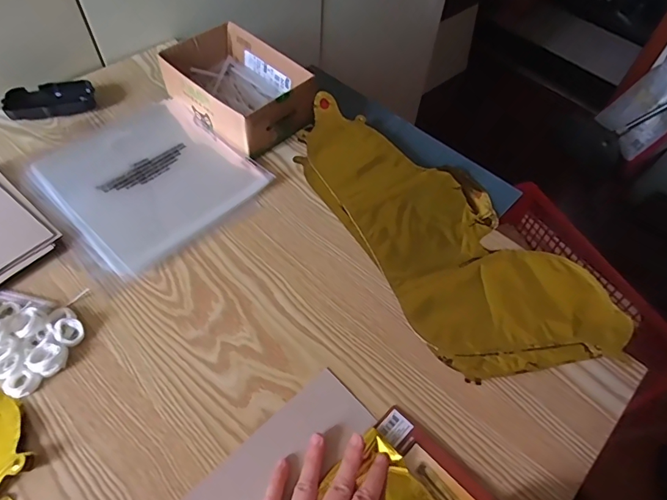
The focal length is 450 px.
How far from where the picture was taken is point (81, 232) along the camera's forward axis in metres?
0.506

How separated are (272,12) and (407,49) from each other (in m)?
0.672

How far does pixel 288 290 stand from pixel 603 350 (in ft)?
1.071

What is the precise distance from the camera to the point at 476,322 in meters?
0.461

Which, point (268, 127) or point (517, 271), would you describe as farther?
point (268, 127)

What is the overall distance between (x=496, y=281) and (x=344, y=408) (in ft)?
0.711

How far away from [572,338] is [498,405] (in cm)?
11.5

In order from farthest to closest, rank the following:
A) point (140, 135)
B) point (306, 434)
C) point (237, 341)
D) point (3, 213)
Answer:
point (140, 135)
point (3, 213)
point (237, 341)
point (306, 434)

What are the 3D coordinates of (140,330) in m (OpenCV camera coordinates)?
(-0.192, 0.080, 0.442)

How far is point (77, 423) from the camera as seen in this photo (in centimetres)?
38.8

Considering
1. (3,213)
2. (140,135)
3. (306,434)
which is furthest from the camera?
(140,135)

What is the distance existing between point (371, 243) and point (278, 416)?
0.709 ft

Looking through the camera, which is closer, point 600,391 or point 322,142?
point 600,391

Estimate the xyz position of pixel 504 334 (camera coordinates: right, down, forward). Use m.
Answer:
(0.174, 0.086, 0.455)

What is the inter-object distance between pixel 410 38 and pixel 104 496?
1513mm

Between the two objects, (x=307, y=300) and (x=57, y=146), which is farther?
(x=57, y=146)

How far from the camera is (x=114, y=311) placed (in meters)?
0.453

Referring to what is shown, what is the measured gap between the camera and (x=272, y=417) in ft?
1.306

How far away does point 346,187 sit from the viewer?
22.40 inches

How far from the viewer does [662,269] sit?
179.0cm

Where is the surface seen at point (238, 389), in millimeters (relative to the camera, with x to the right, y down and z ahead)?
(-88, 129, 412)

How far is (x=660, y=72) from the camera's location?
5.757 ft

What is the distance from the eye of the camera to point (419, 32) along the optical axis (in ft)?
4.845
